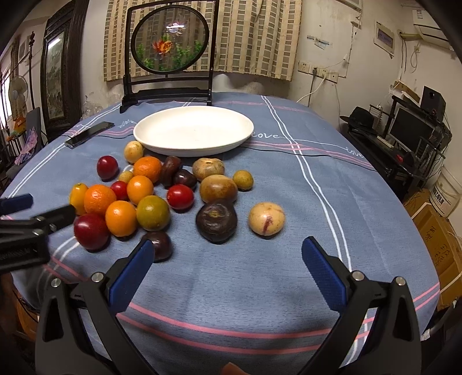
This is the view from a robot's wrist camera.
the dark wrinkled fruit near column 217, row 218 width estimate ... 4.2 centimeters.
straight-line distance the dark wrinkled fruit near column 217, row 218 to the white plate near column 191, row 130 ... 26.8 centimeters.
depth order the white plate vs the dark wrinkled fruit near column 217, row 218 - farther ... The white plate.
